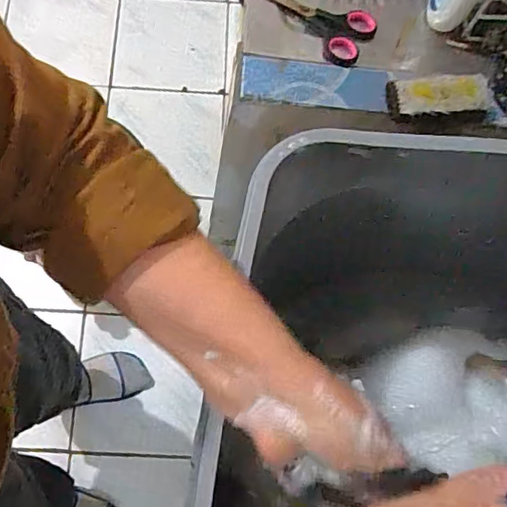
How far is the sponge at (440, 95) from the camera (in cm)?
51.0
